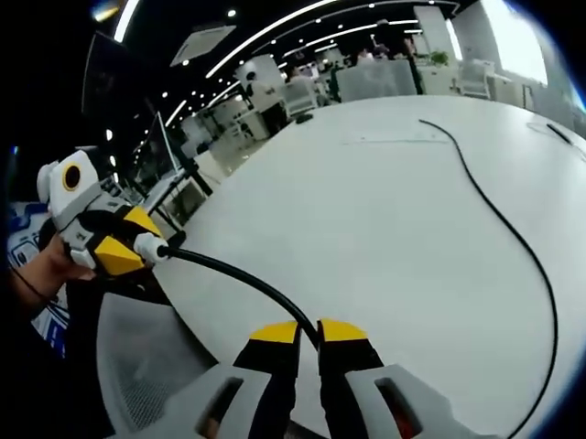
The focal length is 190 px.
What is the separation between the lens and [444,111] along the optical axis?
46.7 cm

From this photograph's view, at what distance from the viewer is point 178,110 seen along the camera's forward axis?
3.98m

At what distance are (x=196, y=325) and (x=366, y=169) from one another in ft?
1.48

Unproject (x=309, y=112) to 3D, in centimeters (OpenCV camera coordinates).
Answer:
(5.2, -72.2, 106.3)

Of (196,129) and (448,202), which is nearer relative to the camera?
(448,202)

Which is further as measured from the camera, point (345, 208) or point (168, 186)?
point (168, 186)

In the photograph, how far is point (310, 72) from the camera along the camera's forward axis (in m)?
2.64

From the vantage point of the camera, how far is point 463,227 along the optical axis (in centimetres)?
20.0

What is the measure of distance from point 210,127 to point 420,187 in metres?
5.97

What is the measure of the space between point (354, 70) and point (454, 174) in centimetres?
96.4

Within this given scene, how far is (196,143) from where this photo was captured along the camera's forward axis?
179.99 inches

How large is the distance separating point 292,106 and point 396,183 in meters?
2.87

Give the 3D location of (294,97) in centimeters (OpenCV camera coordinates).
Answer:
(-10.9, -194.8, 243.8)

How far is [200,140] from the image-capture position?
462.9 cm

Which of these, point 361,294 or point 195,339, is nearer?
point 361,294

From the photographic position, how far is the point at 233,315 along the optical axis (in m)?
0.26

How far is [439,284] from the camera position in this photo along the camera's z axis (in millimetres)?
172
